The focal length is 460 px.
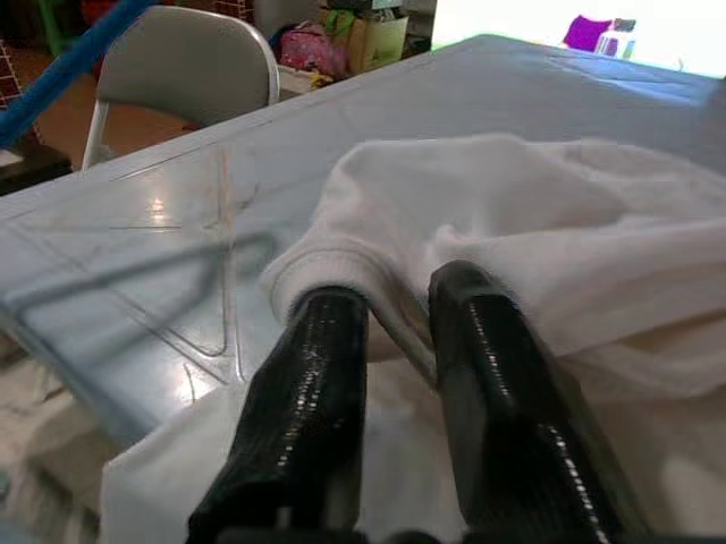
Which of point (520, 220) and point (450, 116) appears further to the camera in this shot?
point (450, 116)

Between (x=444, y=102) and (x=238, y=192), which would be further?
(x=444, y=102)

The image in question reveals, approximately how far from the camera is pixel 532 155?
14.2 cm

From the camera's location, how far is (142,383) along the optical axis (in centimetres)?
17.4

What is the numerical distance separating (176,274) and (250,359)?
7.0 cm

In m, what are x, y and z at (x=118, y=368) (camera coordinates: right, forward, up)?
(-0.094, 0.180, -0.040)

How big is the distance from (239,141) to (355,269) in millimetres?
307

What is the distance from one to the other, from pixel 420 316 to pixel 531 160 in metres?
0.074

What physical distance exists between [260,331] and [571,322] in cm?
13.4

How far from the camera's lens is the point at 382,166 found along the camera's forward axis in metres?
0.140

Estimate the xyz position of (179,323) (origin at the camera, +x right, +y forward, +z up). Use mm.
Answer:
(-77, 197, -24)

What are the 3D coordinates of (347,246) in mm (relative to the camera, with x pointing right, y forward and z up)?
(-3, 97, 4)

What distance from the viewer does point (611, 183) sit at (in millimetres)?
139

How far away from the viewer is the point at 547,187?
0.445 ft

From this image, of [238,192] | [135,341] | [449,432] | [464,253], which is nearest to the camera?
[449,432]

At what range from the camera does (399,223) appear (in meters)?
0.122

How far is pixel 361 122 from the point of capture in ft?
1.330

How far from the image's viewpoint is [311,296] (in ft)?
0.265

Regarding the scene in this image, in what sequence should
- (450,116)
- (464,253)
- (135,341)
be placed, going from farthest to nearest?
(450,116)
(135,341)
(464,253)

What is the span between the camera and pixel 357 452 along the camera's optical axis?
0.066 meters

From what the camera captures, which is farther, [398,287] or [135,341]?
[135,341]

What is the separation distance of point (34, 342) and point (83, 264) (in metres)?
0.050
